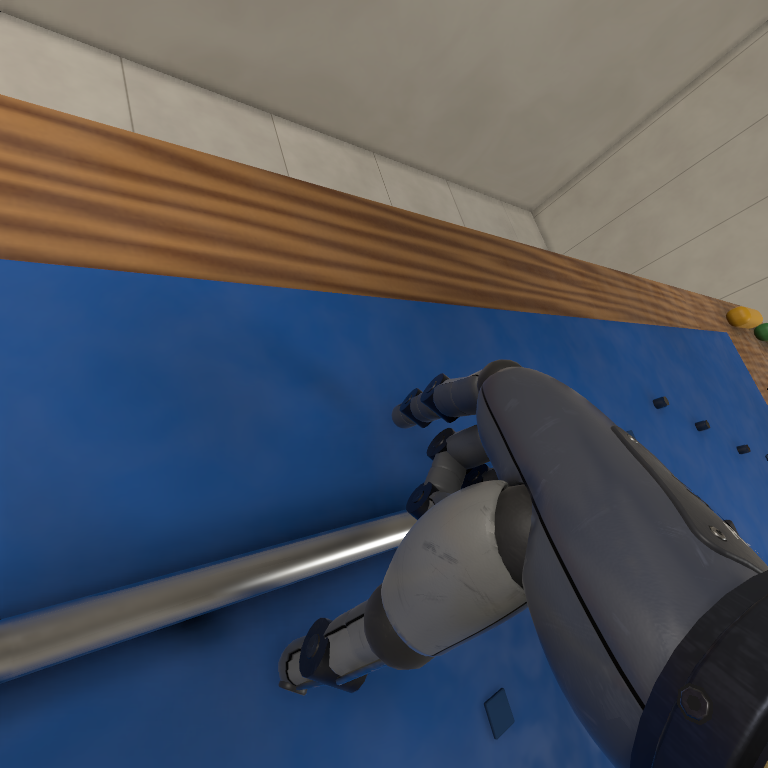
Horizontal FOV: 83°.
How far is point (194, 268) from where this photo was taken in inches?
8.85

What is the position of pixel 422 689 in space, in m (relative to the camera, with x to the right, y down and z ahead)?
(0.018, 0.139, 0.196)

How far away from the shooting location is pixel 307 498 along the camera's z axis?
199mm

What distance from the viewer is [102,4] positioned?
3.531 ft

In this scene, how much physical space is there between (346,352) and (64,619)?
16.7 centimetres

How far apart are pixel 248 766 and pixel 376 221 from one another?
0.322 metres

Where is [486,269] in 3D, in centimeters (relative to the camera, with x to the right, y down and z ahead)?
(9.8, -10.9, 41.0)

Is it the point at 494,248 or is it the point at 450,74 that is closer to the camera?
the point at 494,248

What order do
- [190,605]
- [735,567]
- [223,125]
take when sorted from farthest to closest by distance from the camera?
1. [223,125]
2. [190,605]
3. [735,567]

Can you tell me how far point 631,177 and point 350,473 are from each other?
8.252ft

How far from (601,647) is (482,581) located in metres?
0.028

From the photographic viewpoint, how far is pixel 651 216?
207.0cm

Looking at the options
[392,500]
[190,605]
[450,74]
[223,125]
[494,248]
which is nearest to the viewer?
[190,605]

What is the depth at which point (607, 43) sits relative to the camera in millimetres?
1608

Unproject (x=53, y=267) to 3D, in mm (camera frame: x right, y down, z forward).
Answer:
(-133, -47, 173)

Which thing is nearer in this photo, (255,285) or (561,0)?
(255,285)

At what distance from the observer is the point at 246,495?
0.183 m

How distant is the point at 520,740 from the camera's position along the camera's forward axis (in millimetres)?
216

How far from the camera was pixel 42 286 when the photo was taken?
0.552ft

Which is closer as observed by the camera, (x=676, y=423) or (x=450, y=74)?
(x=676, y=423)

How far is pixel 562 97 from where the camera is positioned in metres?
1.791

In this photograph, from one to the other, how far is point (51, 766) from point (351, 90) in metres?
1.770

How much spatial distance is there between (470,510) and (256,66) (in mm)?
1638
